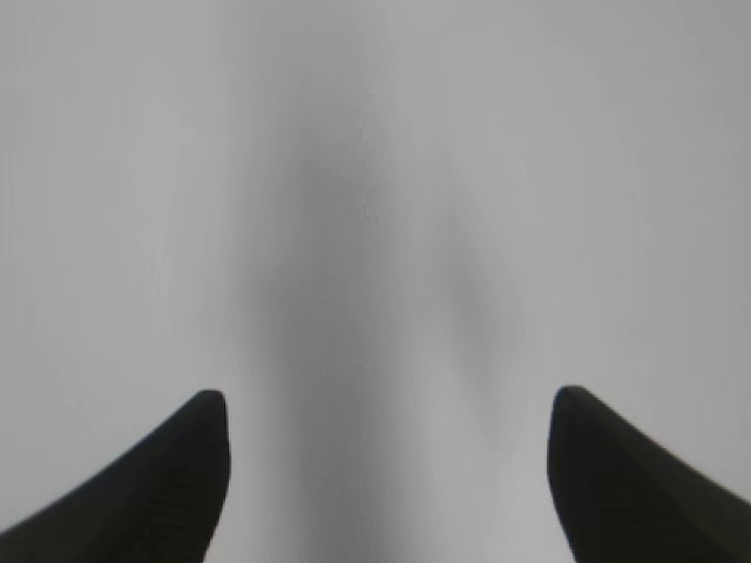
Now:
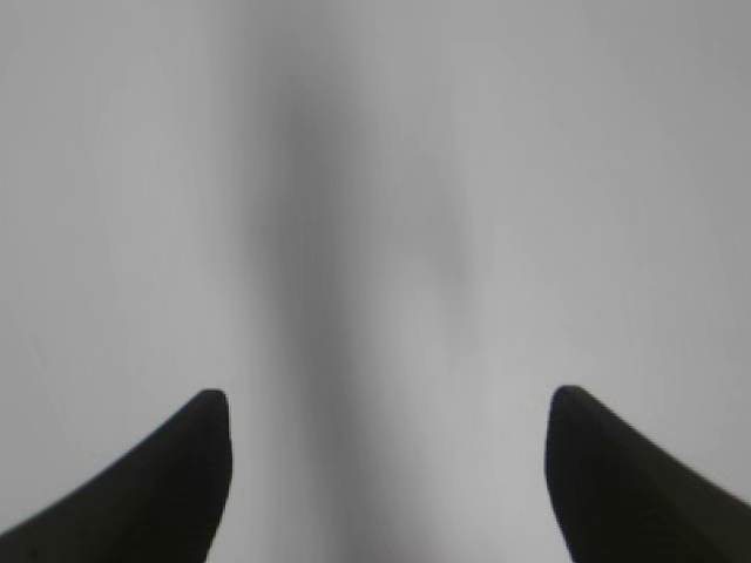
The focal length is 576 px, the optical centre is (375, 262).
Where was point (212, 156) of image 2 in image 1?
hidden
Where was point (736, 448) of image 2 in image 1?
out of view
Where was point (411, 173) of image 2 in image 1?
[441, 484]
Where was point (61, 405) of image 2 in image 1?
out of view
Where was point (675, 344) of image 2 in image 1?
out of view
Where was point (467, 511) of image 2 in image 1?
out of view
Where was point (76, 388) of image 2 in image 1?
out of view
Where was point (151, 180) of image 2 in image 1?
hidden
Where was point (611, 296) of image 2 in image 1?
out of view
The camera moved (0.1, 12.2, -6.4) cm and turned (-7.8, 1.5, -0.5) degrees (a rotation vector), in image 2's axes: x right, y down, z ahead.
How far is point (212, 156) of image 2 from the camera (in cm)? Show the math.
In image 1: hidden, so can't triangulate
Depth by eye: about 36.7 cm
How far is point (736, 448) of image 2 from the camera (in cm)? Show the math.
In image 1: out of view, so can't triangulate
Depth by eye: about 33.2 cm
